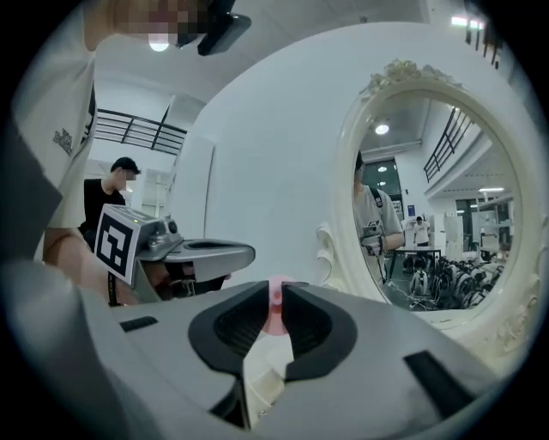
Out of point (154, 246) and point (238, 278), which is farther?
point (238, 278)

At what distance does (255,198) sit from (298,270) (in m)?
0.330

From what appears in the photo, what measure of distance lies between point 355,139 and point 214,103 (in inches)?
85.02

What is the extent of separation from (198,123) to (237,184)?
2.460 metres

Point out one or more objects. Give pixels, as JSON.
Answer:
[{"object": "oval white-framed mirror", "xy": [437, 198]}]

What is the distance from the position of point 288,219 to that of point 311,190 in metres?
0.118

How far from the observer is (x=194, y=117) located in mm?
3116

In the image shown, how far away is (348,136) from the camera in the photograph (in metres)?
0.261

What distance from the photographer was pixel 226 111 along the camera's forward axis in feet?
3.150

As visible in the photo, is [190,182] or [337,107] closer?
[337,107]

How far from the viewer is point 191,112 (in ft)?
9.932

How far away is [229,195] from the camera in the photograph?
70.0cm

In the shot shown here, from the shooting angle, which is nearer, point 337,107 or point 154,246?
point 154,246

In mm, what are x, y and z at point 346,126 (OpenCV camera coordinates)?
(179, -224, 264)

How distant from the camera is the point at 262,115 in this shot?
57.5 centimetres

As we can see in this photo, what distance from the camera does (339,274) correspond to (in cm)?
26.2

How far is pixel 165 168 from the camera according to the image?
8.022 feet

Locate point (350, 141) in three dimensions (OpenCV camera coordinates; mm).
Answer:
(180, -179, 259)
